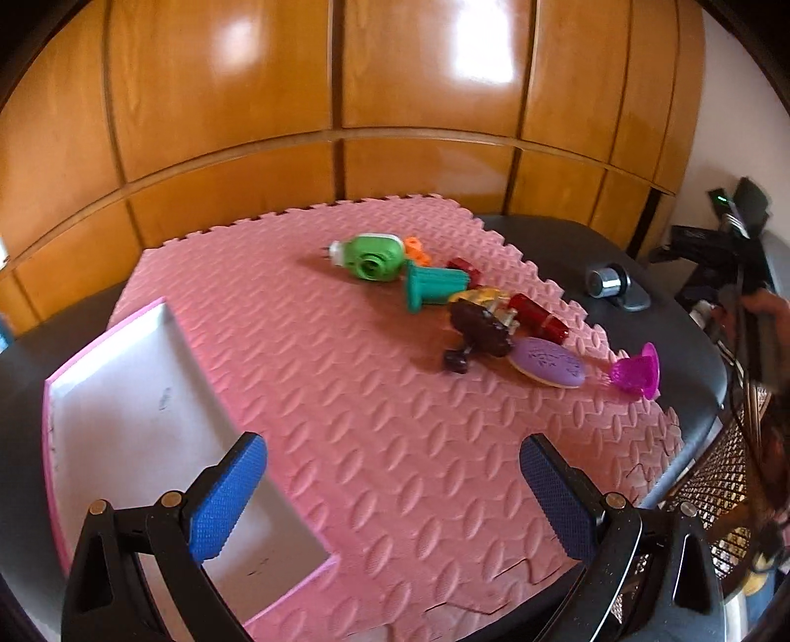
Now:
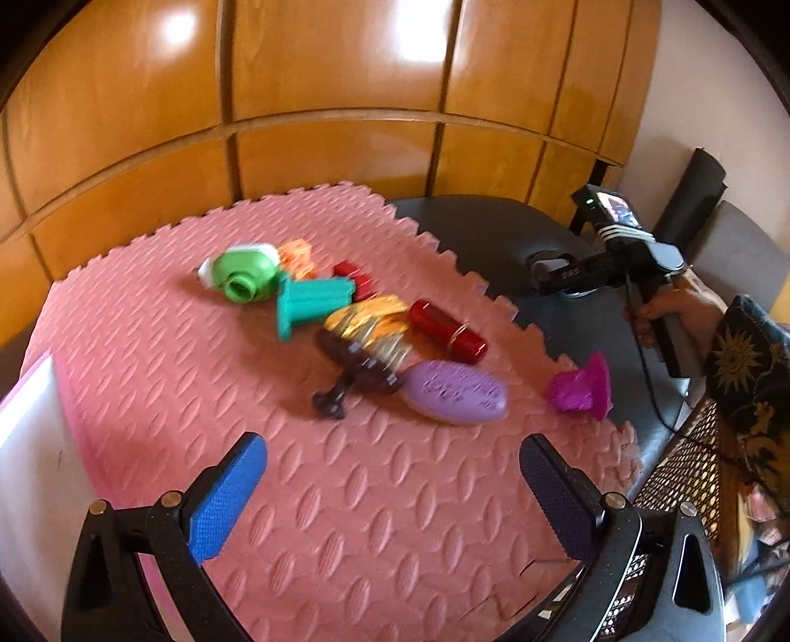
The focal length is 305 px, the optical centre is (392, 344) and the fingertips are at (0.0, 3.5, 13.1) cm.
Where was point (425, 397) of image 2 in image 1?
[529, 360]
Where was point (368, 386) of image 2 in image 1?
[488, 348]
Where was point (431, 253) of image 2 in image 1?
[517, 261]
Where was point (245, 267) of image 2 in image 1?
[378, 251]
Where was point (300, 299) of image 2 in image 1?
[428, 281]
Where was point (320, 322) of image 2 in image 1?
[443, 301]
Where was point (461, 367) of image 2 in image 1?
[552, 343]
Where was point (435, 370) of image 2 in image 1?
[535, 342]
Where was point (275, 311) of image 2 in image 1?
[404, 289]
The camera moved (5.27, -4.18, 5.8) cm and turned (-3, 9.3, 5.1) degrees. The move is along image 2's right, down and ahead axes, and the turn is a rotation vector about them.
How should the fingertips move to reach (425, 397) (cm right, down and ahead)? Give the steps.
Same point in image 1: (529, 360)
Lens distortion: small
With the camera's turn undone = (529, 360) rotated by (3, -9.3, -5.1) degrees = (473, 334)
Parallax in y = 334 − 397 = -63 px
Pixels from centre = 334 − 344 = -10 px
Depth = (focal length × move down − pixels from centre × move ahead) / parallax = (305 × (-4.18) − (-10) × 5.8) / (-63) = (-1274.9 − (-58)) / (-63) = -1216.9 / (-63) = 19.3 cm
Right of the camera = (x − centre x) × depth / focal length = (425 − 392) × 19.3 / 305 = 2.1 cm
Down from the camera = (y − centre y) × depth / focal length = (397 − 344) × 19.3 / 305 = 3.4 cm
From the fingertips = (right, down, depth) − fingertips = (2.1, 3.4, 19.3) − (0.0, 3.5, 13.1) = (2.1, -0.1, 6.2) cm
Between the fingers? no
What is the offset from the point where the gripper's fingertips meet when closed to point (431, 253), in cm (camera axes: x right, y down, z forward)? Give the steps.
Same point in image 1: (517, 261)
Lens distortion: too large to triangulate
Estimated depth ≈ 35.2 cm
Right of the camera ≈ 4.6 cm
Down from the camera ≈ -10.9 cm
From the fingertips = (right, down, depth) − fingertips = (4.6, -10.9, 35.2) − (0.0, 3.5, 13.1) = (4.6, -14.4, 22.1) cm
Between the fingers? no
